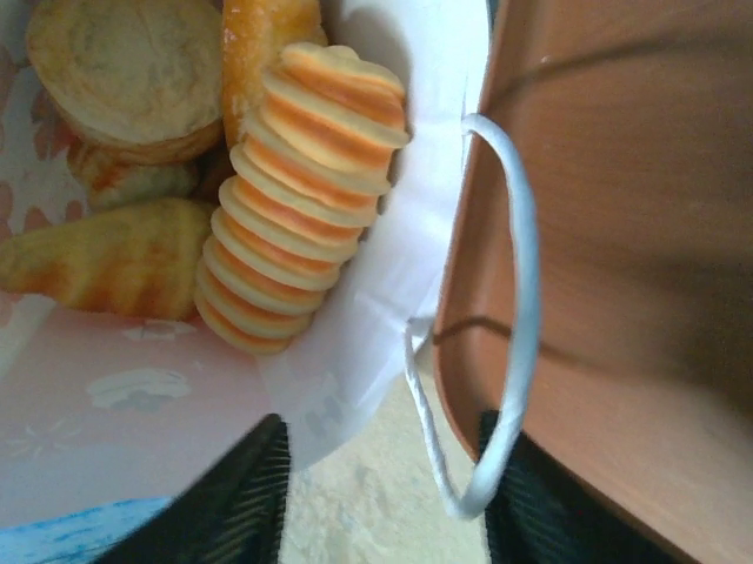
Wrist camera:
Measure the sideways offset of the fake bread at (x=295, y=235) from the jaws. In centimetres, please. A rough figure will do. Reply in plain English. Measured sideways from the fingers, the position of the fake bread at (x=295, y=235) is 4 cm to the left.
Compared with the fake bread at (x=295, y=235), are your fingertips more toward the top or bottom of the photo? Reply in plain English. The fingertips are closer to the bottom edge than the fake bread at (x=295, y=235).
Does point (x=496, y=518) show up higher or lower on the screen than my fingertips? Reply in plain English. Point (x=496, y=518) is lower in the image.
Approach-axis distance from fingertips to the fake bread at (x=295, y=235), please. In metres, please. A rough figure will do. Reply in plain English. Counting only the direction the gripper points, the fake bread at (x=295, y=235) is ahead of the jaw tips by 0.11 m.
